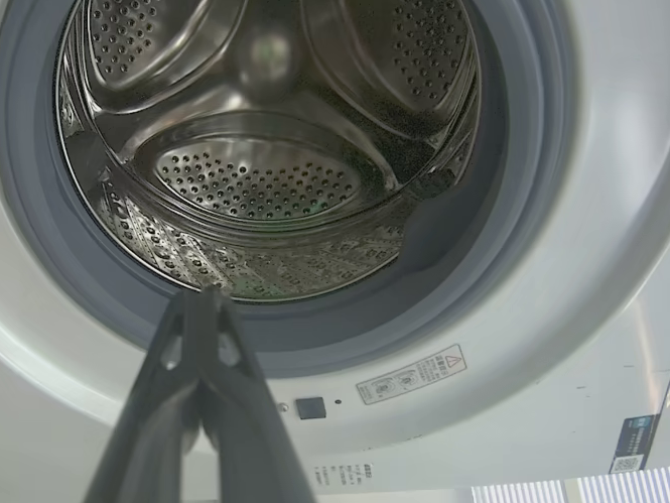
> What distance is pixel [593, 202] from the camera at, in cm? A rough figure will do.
Approximately 33 centimetres.
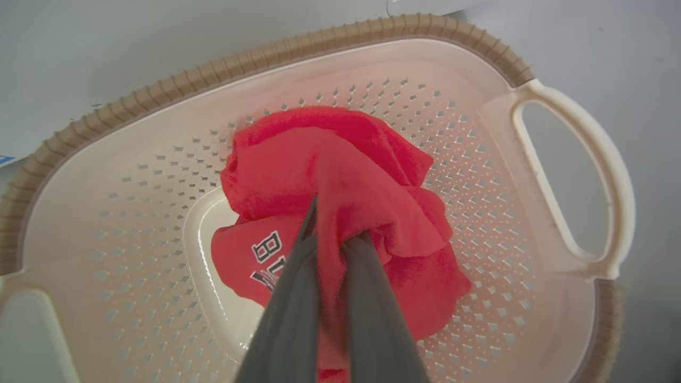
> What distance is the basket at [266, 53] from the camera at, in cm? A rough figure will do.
Approximately 13 centimetres.
